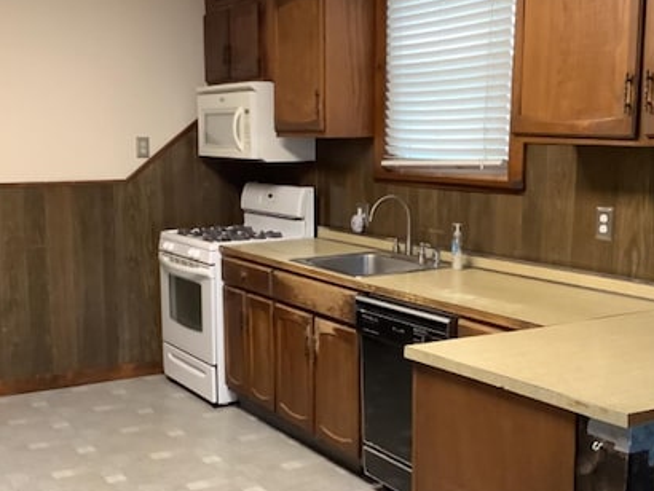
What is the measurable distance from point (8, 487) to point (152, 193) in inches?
84.4

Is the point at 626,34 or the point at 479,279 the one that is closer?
the point at 626,34

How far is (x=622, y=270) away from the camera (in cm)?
319

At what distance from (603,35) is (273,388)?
89.7 inches

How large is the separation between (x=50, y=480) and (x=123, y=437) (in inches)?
22.9

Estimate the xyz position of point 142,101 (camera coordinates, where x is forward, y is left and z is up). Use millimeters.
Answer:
(5274, 1081, 845)

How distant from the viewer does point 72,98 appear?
5.07 meters

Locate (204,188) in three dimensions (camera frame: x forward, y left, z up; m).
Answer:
(5.47, 0.75, 0.34)

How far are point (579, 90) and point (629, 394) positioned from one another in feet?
4.09

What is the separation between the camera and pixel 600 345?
2.34 m

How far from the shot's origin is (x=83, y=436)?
14.0 feet

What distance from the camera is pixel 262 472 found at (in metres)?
3.79

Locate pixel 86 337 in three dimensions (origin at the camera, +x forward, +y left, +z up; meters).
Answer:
(5.19, 1.40, -0.54)

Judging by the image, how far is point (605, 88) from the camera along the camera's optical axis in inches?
107

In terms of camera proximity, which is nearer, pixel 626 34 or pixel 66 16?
pixel 626 34

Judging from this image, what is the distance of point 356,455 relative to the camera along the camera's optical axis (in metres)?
3.66

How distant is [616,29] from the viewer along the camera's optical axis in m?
2.68

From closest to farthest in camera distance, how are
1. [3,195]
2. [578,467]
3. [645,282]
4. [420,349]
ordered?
[578,467] < [420,349] < [645,282] < [3,195]

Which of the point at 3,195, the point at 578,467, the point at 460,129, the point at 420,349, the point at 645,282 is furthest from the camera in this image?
the point at 3,195

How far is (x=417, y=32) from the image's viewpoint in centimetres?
413

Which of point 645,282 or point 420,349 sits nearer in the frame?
point 420,349

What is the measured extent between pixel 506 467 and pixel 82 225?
11.8 ft

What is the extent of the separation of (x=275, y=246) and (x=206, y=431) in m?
1.00
